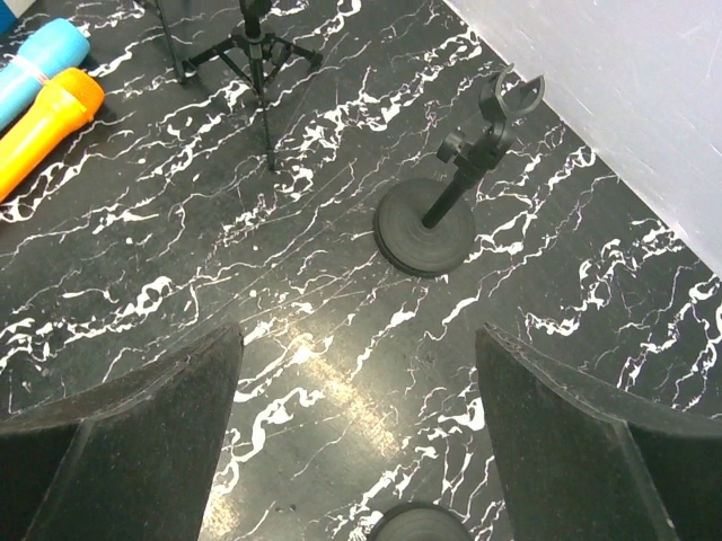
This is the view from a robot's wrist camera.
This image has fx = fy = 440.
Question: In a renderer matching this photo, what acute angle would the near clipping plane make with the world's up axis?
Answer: ~72°

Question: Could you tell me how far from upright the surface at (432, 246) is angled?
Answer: ~86°

